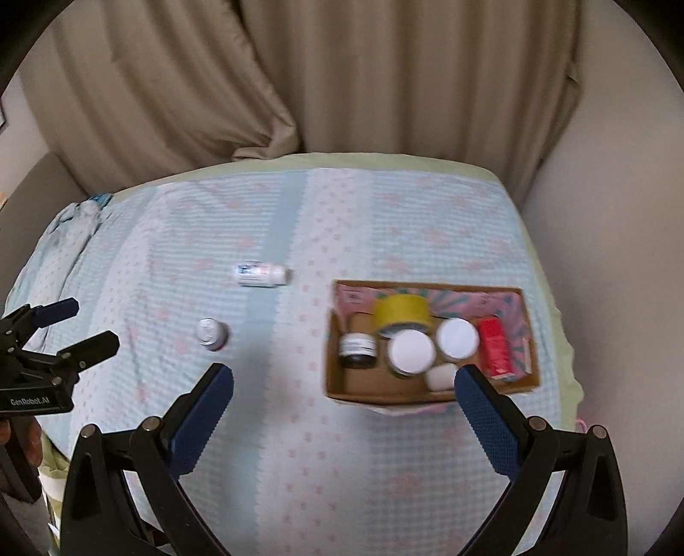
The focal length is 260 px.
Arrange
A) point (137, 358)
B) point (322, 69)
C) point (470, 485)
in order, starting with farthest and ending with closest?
point (322, 69) > point (137, 358) > point (470, 485)

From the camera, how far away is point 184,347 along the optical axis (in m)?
0.452

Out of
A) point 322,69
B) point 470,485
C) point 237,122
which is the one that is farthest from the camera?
point 237,122

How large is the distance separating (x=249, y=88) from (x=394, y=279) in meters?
0.674

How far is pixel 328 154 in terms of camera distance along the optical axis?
0.730 meters

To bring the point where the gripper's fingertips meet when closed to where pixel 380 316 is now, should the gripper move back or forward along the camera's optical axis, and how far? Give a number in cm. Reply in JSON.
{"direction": "forward", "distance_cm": 27.5}

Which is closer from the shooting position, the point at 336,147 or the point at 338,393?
the point at 338,393

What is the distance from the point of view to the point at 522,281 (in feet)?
1.536

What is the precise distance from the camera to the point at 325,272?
51.8 centimetres

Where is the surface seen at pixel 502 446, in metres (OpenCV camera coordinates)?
(0.052, 0.051, 0.062)

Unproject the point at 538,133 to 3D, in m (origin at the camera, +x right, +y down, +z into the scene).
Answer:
(0.603, -0.480, 0.520)

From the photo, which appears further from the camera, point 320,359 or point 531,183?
point 531,183

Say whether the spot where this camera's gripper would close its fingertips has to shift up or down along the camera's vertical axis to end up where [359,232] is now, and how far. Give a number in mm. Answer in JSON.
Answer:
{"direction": "up", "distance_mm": 161}

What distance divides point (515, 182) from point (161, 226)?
115.7 cm

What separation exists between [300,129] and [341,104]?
0.157 m

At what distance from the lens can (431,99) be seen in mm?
607

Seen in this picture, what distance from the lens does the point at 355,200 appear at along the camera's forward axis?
0.610 metres

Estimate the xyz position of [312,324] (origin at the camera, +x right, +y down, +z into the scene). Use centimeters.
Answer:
(-5.3, 6.1, 46.7)

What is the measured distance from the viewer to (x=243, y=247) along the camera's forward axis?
1.849ft

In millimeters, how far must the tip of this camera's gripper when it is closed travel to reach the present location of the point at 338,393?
254

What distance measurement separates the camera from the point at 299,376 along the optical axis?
1.382 feet

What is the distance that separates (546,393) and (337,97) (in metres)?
0.910

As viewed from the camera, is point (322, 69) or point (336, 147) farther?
point (336, 147)

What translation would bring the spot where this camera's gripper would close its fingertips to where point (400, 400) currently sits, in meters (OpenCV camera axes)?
(0.074, 0.105, 0.182)

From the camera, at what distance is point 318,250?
54.3 centimetres

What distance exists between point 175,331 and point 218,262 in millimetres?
184

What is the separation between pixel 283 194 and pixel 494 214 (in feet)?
1.801
